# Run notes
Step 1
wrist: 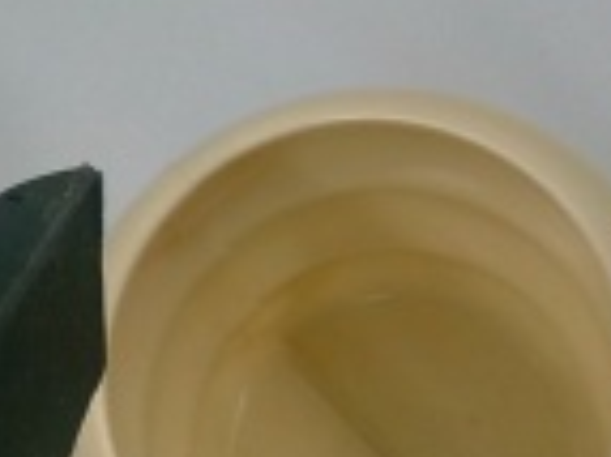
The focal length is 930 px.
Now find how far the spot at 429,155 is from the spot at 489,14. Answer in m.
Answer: 0.132
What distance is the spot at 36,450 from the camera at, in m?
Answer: 0.078
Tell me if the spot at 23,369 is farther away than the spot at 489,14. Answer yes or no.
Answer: No.
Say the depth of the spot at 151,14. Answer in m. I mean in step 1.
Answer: 0.296
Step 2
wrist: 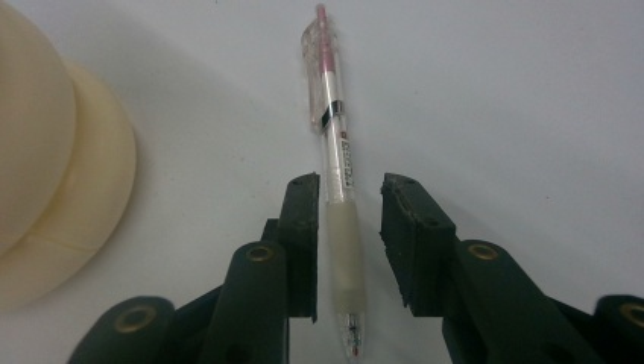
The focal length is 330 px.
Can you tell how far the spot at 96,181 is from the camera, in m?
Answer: 0.111
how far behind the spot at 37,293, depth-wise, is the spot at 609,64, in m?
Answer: 0.029
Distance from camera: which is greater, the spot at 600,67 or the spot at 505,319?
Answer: spot at 600,67
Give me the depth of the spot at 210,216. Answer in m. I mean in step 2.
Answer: 0.131
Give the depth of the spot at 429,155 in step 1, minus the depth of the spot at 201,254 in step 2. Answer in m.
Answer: 0.031
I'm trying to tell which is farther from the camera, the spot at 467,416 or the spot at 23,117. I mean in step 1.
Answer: spot at 23,117
